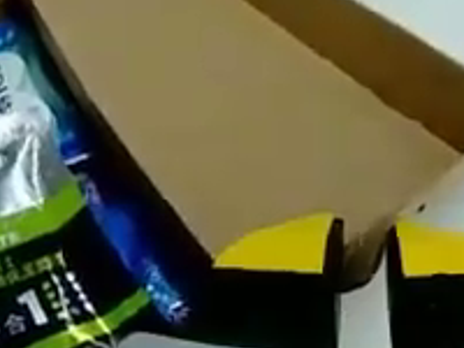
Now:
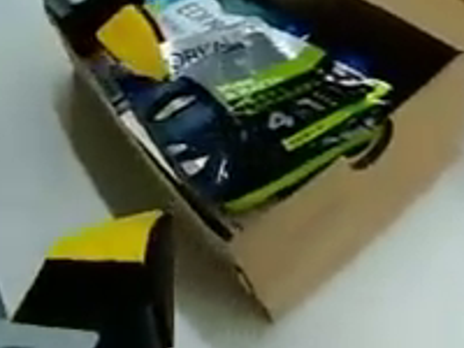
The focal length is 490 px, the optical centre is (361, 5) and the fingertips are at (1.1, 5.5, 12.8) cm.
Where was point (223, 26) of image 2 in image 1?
[5, 114]
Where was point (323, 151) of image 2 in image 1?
out of view
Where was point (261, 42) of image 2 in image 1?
[17, 161]
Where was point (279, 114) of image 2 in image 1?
out of view
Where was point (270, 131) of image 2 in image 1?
out of view
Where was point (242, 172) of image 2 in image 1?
out of view
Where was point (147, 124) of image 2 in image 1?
out of view
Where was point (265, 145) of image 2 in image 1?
out of view
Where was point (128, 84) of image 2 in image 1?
out of view
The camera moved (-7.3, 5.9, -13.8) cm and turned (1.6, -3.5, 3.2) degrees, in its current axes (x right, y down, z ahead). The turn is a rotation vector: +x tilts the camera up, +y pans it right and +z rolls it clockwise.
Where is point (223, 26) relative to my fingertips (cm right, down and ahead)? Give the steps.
In image 1: (5, 114)
Lens distortion: too large to triangulate
Depth by eye: about 35.4 cm
Right of the camera: about -10.2 cm
Down from the camera: about 1.6 cm
Offset = (right, down, depth) - fingertips = (-10.2, 1.6, 35.4) - (1.1, 5.5, 12.8) = (-11.3, -3.9, 22.6) cm
Would closing now pinch that exact spot? no
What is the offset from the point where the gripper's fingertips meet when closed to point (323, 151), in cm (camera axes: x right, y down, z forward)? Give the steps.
In image 1: out of view, so can't triangulate
Depth by eye: about 22.0 cm
Right of the camera: about -1.8 cm
Down from the camera: about 6.8 cm
Offset = (right, down, depth) - fingertips = (-1.8, 6.8, 22.0) - (1.1, 5.5, 12.8) = (-2.9, 1.3, 9.2) cm
Would closing now pinch that exact spot? no
